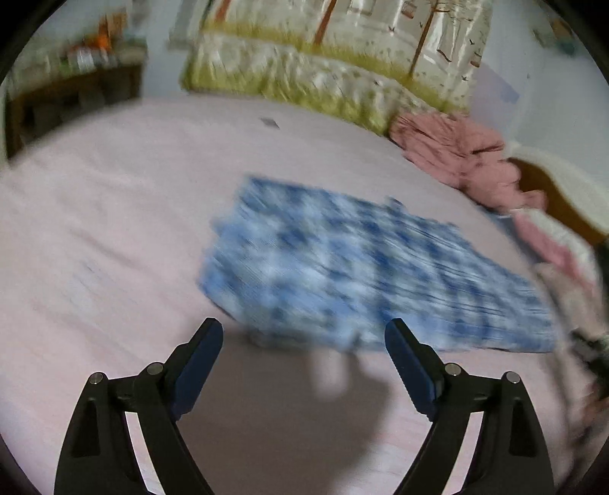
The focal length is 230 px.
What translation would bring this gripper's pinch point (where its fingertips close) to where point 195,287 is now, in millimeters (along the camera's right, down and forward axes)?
(-91, -9, 49)

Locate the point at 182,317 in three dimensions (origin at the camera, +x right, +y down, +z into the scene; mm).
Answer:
(-92, 46, 156)

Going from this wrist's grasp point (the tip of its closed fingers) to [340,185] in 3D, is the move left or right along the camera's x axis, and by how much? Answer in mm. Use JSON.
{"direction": "right", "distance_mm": 68}

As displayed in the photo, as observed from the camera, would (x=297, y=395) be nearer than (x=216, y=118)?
Yes

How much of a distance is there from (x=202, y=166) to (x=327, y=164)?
0.275 meters

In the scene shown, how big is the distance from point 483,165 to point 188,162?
106.1 cm

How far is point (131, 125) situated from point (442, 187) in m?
1.044

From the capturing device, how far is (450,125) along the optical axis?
844mm

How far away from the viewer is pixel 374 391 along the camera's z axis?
152 mm

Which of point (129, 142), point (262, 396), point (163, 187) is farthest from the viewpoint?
point (129, 142)

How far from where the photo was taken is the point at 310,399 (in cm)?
13.8

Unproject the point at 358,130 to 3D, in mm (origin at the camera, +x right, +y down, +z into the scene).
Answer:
(260, -613, 997)

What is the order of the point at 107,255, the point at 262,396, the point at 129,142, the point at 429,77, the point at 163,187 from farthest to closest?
1. the point at 429,77
2. the point at 129,142
3. the point at 163,187
4. the point at 107,255
5. the point at 262,396

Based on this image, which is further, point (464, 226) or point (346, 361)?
point (464, 226)

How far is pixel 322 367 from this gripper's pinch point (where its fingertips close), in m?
0.056

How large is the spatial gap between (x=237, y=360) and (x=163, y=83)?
1613mm

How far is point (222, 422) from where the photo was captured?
0.110m

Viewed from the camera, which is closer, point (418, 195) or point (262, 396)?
point (262, 396)

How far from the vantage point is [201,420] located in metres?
0.107

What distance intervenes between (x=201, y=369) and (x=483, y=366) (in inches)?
11.02

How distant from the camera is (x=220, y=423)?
109 mm

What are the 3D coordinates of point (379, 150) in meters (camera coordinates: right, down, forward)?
(0.293, -0.414, 0.816)

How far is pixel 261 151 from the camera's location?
0.443 metres

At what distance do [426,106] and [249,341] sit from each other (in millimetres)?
1413

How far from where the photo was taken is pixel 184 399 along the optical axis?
6.1 centimetres

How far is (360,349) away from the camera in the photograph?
6.92 inches

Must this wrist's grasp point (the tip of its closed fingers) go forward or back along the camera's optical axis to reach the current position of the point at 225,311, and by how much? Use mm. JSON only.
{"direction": "forward", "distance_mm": 40}
